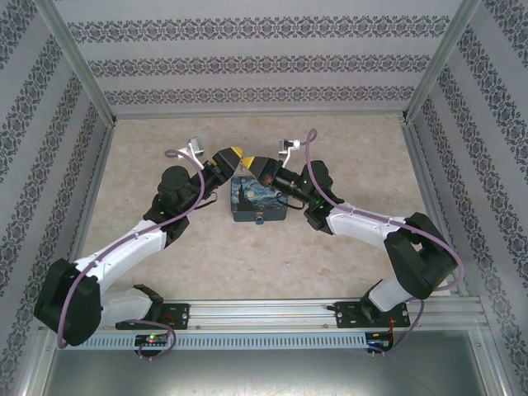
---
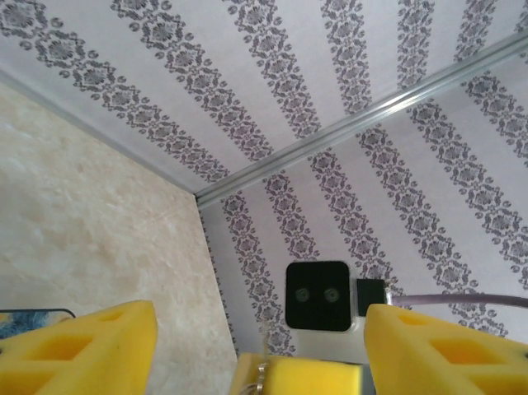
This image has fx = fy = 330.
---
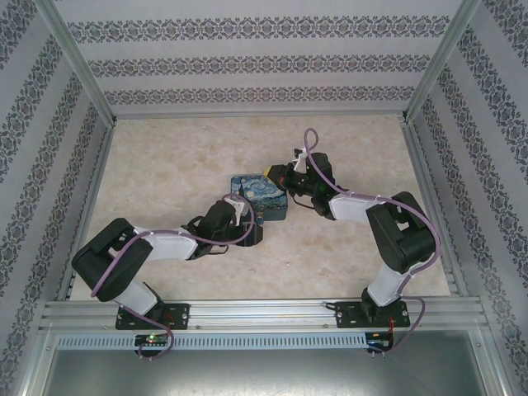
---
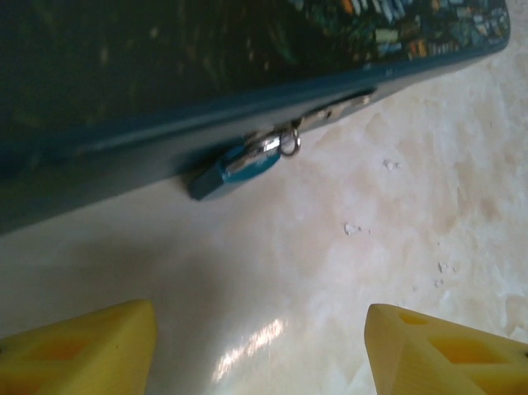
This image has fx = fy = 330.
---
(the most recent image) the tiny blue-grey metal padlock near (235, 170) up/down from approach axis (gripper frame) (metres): up by 0.04
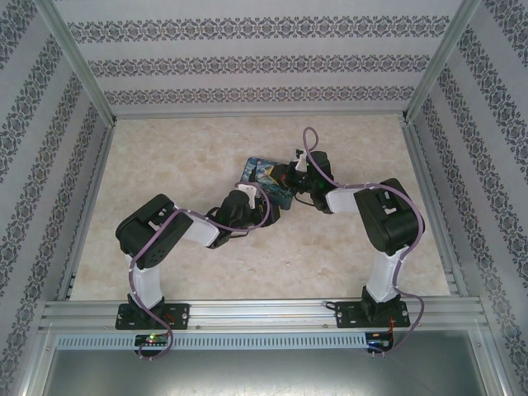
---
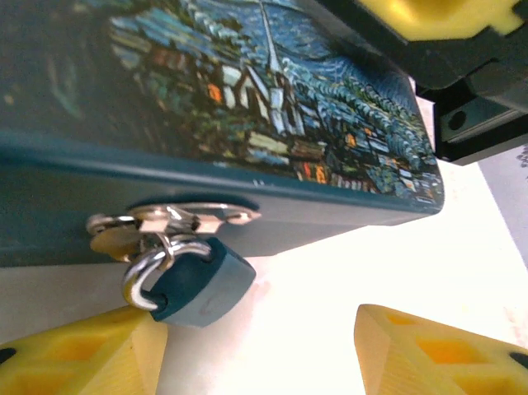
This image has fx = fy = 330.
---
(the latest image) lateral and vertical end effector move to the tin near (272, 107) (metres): right by 0.00 and up by 0.06
